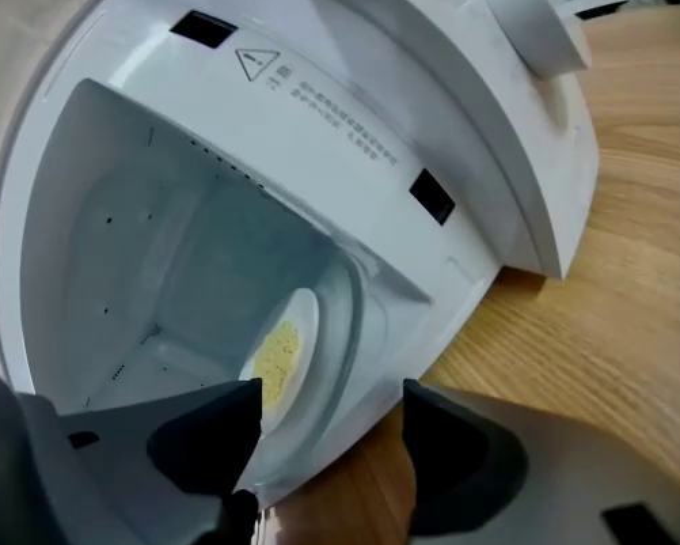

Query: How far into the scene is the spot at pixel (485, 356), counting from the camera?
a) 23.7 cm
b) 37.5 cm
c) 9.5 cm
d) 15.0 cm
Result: c
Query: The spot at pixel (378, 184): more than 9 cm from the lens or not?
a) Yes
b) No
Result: b
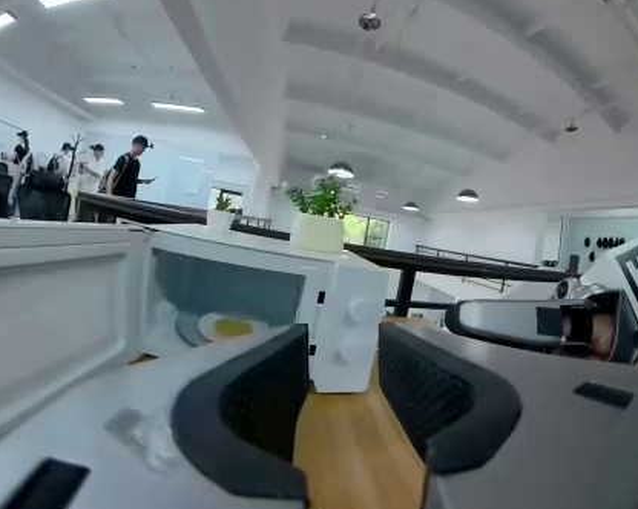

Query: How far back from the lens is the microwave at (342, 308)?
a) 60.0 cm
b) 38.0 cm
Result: b
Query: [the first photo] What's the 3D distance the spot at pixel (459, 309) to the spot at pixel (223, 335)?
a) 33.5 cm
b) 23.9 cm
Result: a
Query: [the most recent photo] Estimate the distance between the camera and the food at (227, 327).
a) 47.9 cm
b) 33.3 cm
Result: a
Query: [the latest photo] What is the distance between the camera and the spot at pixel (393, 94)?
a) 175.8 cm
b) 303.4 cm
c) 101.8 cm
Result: b
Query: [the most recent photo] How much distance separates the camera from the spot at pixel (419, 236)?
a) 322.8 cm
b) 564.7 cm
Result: b
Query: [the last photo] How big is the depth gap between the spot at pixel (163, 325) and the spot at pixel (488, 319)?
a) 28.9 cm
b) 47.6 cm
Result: a
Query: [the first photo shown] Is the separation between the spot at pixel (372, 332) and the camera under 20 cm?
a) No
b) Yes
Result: b
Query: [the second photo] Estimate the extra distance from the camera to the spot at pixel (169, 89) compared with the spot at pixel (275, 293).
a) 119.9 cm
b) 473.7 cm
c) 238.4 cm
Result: c
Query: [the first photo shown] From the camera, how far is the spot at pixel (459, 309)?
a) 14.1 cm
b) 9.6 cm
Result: b
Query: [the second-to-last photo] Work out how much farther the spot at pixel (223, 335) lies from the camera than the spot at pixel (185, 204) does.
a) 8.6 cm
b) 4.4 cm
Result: a
